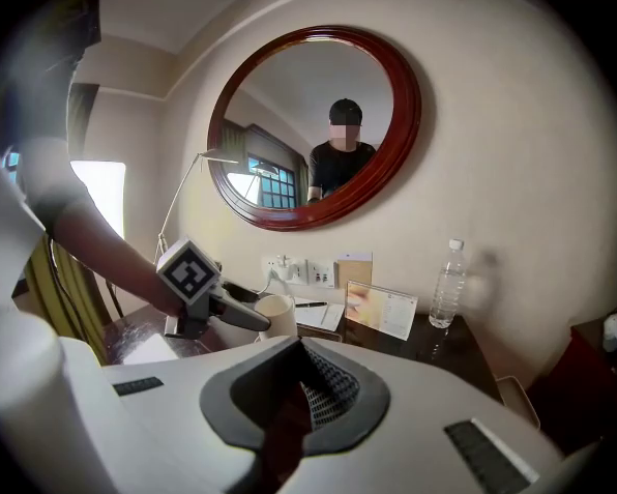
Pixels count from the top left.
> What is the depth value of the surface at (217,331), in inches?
14.2
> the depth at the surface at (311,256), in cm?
49.1
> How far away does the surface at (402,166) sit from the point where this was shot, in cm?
34.1
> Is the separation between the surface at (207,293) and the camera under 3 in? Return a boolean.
false
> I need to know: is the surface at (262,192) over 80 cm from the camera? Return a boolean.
false
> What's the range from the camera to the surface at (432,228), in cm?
33.7
